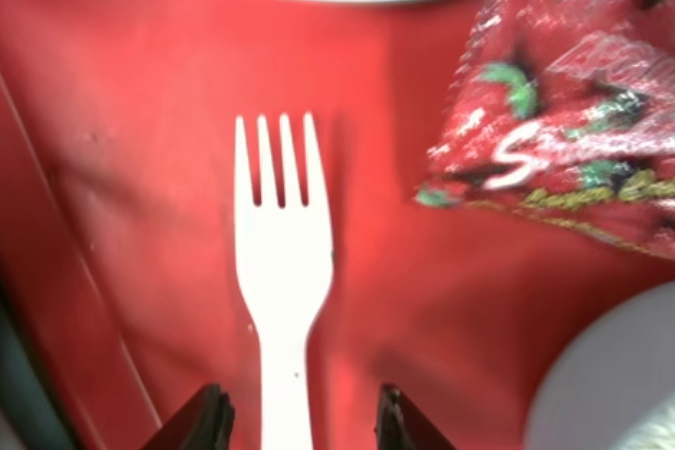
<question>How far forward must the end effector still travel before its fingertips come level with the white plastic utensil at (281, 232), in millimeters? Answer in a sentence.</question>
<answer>Depth-wise, along the approach, the white plastic utensil at (281, 232) lies in front of the fingers by 39 millimetres.</answer>
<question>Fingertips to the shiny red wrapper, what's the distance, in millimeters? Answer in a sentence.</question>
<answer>The shiny red wrapper sits 87 millimetres from the gripper's fingertips.</answer>
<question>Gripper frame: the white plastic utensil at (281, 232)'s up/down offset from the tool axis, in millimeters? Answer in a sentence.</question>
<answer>According to the wrist camera, the white plastic utensil at (281, 232) sits relative to the claw's center line at 21 millimetres up.</answer>
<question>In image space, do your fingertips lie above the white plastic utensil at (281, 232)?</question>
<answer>No.</answer>
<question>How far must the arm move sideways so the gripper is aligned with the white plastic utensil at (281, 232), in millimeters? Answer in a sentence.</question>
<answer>The off-center distance of the white plastic utensil at (281, 232) from the gripper centerline is 5 millimetres to the left.</answer>
